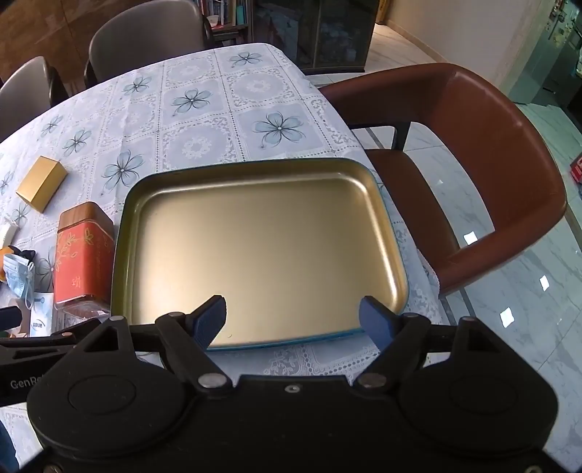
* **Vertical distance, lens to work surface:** 11.1 inches
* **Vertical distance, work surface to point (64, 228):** 2.5 inches
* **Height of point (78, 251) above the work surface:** 2.5 inches
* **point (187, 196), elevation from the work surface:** 0.0 inches
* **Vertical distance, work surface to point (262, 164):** 1.2 inches
